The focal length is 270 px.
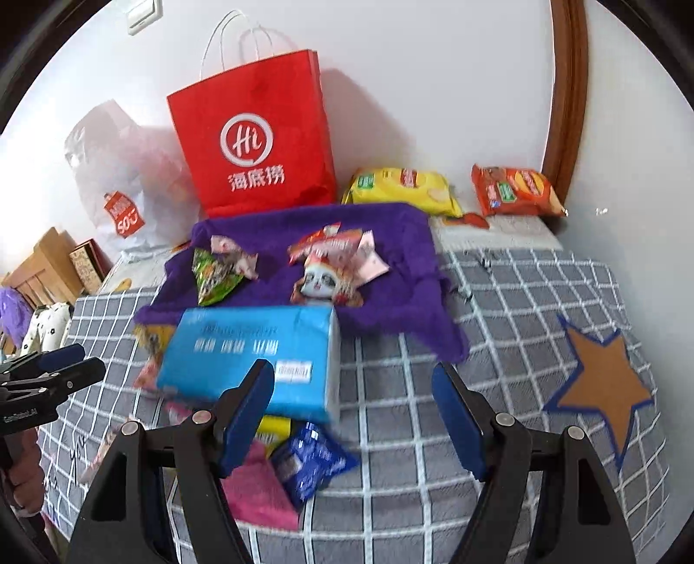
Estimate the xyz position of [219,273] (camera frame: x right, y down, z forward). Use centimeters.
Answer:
(-16.2, -2.7, 29.6)

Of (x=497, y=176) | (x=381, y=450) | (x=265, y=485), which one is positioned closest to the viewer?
(x=265, y=485)

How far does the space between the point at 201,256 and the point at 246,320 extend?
0.14 meters

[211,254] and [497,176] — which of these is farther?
[497,176]

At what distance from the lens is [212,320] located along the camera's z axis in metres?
0.21

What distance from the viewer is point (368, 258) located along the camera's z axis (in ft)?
1.00

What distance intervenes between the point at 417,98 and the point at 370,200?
0.22 meters

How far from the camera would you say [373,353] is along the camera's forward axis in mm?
246

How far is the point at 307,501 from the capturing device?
0.15m

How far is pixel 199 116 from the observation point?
277 mm

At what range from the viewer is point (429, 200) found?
0.39m

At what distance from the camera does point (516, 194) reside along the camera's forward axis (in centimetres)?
38.8

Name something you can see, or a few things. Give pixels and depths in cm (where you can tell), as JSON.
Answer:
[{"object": "panda pack", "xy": [320, 281], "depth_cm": 25.8}, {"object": "purple cloth", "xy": [390, 270], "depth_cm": 30.9}, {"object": "pink pack", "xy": [260, 490], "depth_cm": 14.4}, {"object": "green pack", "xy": [214, 273], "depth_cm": 29.3}, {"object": "blue pack", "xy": [312, 460], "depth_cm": 16.8}, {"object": "blue box", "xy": [256, 355]}]

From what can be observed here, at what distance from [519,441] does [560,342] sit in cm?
24.2

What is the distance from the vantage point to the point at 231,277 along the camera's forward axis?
12.12 inches

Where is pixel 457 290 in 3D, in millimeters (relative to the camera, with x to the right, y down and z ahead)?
(118, -6, 287)

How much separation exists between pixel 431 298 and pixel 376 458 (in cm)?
14.6

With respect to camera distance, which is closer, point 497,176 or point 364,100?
point 364,100
